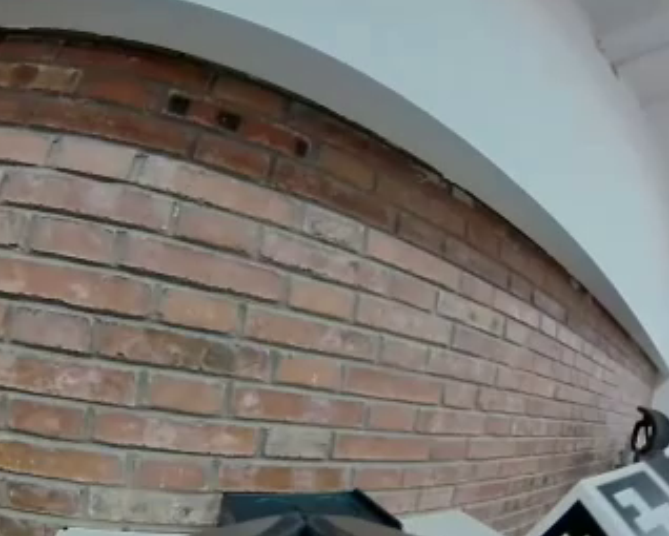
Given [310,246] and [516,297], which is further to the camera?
[516,297]

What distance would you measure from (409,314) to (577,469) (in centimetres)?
117.0

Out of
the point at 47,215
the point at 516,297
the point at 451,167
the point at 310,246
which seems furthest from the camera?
the point at 516,297

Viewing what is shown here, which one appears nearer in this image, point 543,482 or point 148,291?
point 148,291

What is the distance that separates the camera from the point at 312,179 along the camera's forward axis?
0.53m

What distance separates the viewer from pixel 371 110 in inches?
19.65

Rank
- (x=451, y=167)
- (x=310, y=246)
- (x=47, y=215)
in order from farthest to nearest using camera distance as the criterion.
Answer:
(x=451, y=167) → (x=310, y=246) → (x=47, y=215)

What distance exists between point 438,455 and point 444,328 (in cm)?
27.1

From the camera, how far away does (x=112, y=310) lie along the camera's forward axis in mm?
356

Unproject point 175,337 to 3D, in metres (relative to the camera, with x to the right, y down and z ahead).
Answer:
(-0.213, 0.086, 0.388)

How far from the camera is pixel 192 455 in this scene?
0.36 m

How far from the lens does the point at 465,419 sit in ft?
2.08

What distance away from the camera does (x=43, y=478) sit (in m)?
0.26

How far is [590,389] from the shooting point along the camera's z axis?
1.02 m

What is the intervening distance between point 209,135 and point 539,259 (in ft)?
2.86

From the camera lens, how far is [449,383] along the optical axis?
2.028ft

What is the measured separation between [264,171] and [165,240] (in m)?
0.18

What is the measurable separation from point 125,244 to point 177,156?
0.15m

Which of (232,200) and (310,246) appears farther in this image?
(310,246)

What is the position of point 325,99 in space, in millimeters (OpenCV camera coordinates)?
(-11, -262, 494)

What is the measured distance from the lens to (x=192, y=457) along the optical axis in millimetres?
362

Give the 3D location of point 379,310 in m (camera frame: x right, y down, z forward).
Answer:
(0.080, 0.072, 0.555)

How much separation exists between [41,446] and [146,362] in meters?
0.19
